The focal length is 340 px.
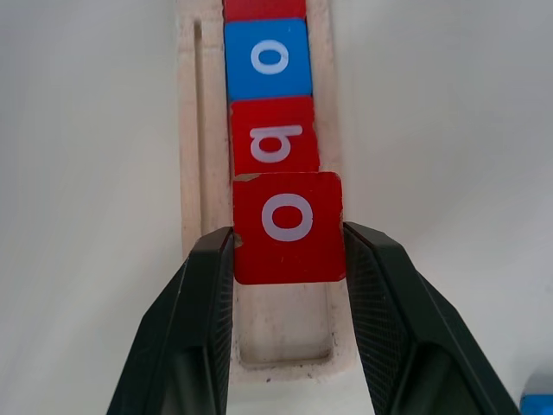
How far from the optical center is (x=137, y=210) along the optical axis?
0.132 meters

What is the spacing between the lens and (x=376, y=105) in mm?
134

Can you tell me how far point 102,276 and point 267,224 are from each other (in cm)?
7.5

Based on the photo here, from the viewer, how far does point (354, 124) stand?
13.4 centimetres

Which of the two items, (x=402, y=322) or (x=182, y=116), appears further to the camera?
(x=182, y=116)

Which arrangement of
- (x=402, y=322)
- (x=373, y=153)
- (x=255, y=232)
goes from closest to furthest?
(x=402, y=322)
(x=255, y=232)
(x=373, y=153)

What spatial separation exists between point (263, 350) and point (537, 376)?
10.0cm

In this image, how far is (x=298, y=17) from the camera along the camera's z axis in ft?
0.387

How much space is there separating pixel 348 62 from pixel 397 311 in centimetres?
10.8

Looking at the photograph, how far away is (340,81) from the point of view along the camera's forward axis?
0.446 ft

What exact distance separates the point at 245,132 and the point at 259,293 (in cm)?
5.2

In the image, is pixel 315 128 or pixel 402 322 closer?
pixel 402 322

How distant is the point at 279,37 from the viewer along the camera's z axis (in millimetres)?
116

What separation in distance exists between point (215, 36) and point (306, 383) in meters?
0.129

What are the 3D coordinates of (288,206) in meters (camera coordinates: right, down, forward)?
(0.005, 0.000, 0.097)

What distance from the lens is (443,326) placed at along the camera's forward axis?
60mm

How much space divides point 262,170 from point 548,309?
0.384 ft

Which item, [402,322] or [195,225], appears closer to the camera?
[402,322]

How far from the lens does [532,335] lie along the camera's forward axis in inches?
4.84

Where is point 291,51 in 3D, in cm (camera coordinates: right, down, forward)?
(0.7, -5.3, 11.5)

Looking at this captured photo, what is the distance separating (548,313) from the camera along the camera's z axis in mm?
124

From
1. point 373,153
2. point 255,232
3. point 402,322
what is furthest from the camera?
point 373,153

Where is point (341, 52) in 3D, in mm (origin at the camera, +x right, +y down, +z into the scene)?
(28, -63, 137)
